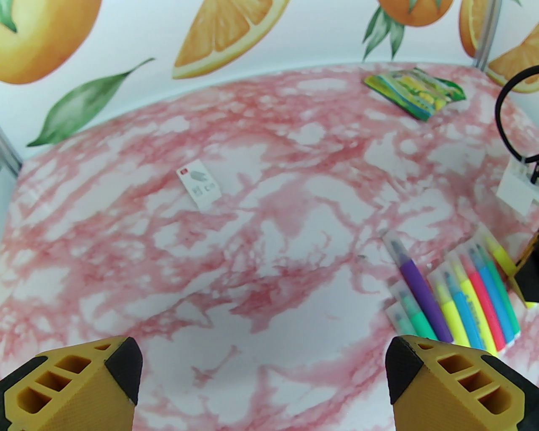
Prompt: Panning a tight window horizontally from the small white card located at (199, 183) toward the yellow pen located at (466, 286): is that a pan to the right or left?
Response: Right

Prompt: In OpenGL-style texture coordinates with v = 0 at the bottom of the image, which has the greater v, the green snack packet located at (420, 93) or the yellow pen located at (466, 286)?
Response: The green snack packet

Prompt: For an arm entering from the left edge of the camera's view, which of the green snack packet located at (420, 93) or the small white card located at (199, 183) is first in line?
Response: The small white card

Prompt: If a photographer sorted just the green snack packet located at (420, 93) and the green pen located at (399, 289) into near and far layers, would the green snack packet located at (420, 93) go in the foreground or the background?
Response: The background

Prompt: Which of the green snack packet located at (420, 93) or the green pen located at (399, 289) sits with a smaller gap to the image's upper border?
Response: The green snack packet

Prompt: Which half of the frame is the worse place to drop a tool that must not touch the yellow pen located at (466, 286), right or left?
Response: Right

